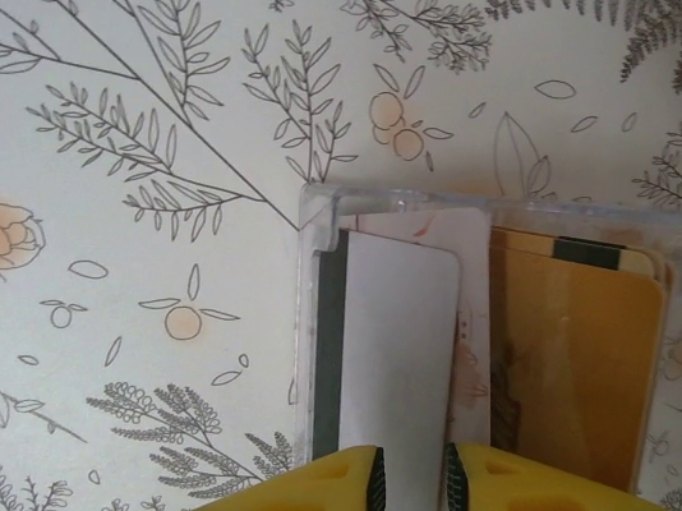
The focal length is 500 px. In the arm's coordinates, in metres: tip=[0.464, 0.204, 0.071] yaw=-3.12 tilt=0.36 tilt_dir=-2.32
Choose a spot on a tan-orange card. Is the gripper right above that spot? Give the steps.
Tan-orange card: at (572, 354)
Where the gripper would land: (411, 456)
Offset right in the image ≈ 0.025 m
Offset up in the image ≈ 0.023 m
Image right, in the arm's axes = (cos(yaw), sin(yaw)) = (cos(-3.12), sin(-3.12)) = (-1.000, -0.022)
Image up, in the arm's axes = (-sin(yaw), cos(yaw)) = (0.022, -1.000)
Move = offset right × image right + offset up × image up = 0.025 × (-1.000, -0.022) + 0.023 × (0.022, -1.000) = (-0.024, -0.024) m
Target = tip + move = (0.464, 0.204) + (-0.024, -0.024) = (0.440, 0.180) m
Length of the move = √((-0.024)² + (-0.024)²) = 0.034 m
Lined up (within 0.02 m)? 0.034 ≥ 0.02, so no
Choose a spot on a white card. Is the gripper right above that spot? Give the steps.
White card: at (402, 340)
Where the gripper would land: (411, 456)
Offset right in the image ≈ 0.000 m
Offset up in the image ≈ 0.022 m
Image right, in the arm's axes = (cos(yaw), sin(yaw)) = (cos(-3.12), sin(-3.12)) = (-1.000, -0.022)
Image up, in the arm's axes = (-sin(yaw), cos(yaw)) = (0.022, -1.000)
Move = offset right × image right + offset up × image up = 0.000 × (-1.000, -0.022) + 0.022 × (0.022, -1.000) = (0.000, -0.022) m
Target = tip + move = (0.464, 0.204) + (0.000, -0.022) = (0.464, 0.182) m
Length of the move = √(0.000² + (-0.022)²) = 0.022 m
Lined up (within 0.02 m)? 0.022 ≥ 0.02, so no
